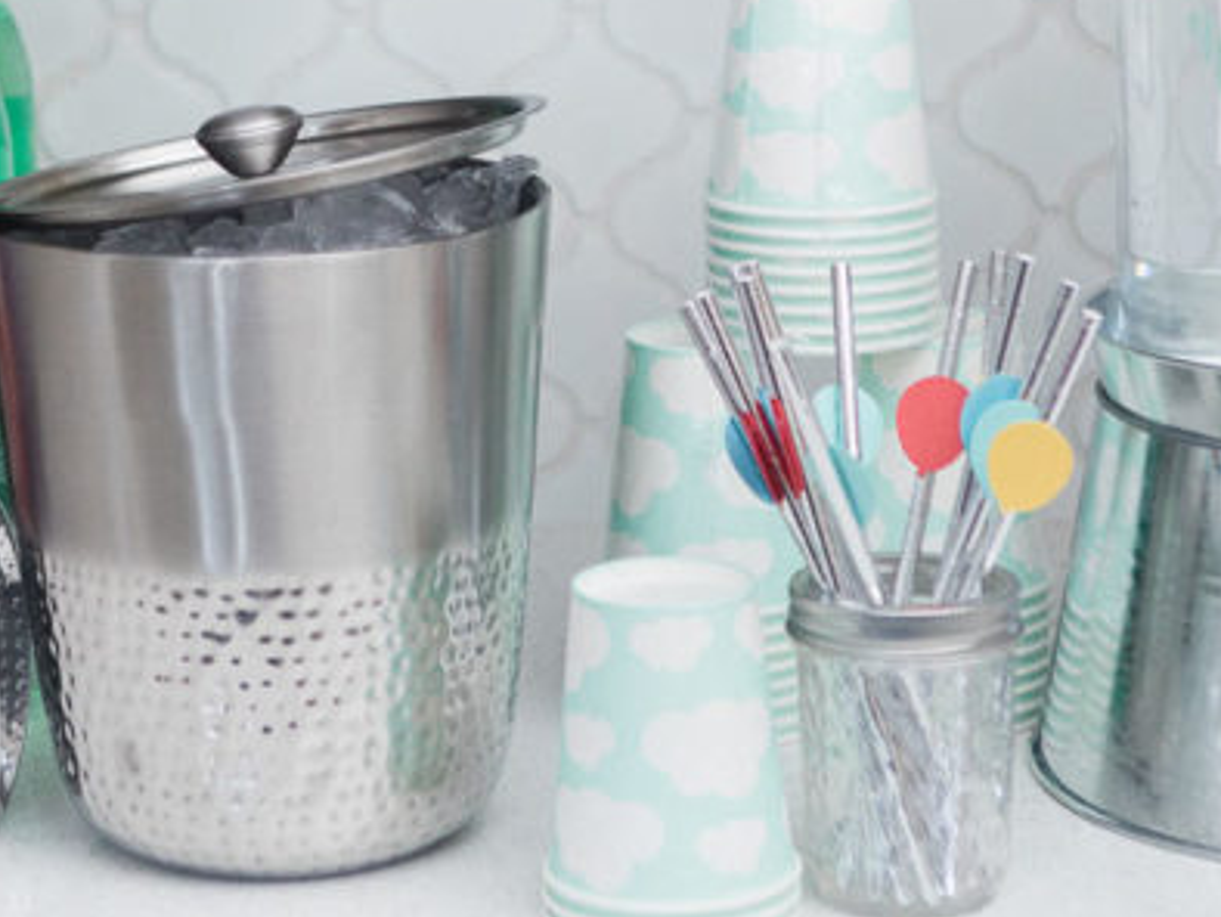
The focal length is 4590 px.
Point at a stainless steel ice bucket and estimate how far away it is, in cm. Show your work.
Location: (277, 531)
Edges: (258, 258), (302, 868)
Apparent size = √((302 - 258)² + (868 - 258)²) = 612 px
True size ≈ 20.4 cm
Distance from the camera = focal length · true size / apparent size = 4590 · 20.4 / 612 = 153.0 cm
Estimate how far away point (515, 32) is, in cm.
189.5
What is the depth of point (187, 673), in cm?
153.2
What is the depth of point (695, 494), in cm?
164.1
